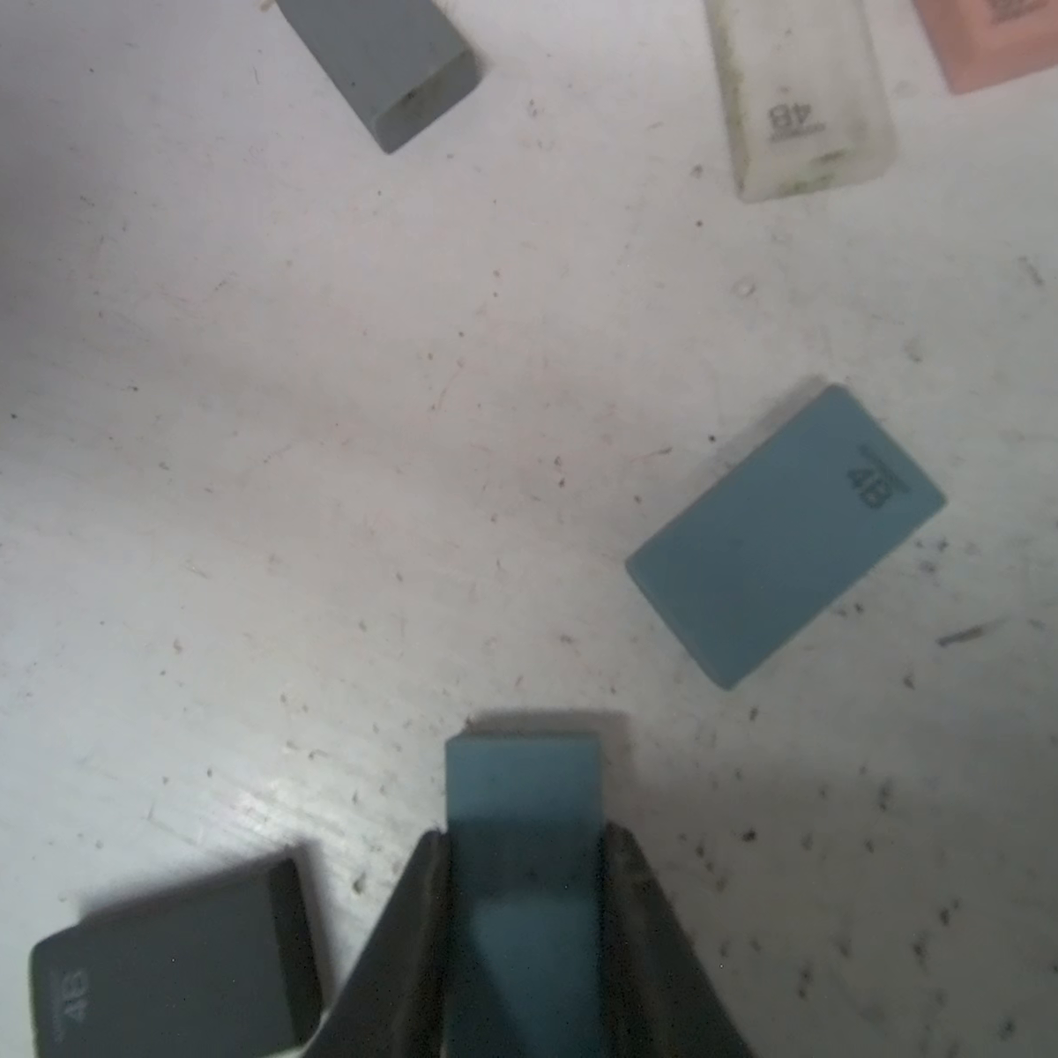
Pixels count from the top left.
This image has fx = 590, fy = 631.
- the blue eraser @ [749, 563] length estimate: 0.045 m
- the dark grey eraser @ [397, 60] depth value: 0.119 m
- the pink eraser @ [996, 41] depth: 0.103 m
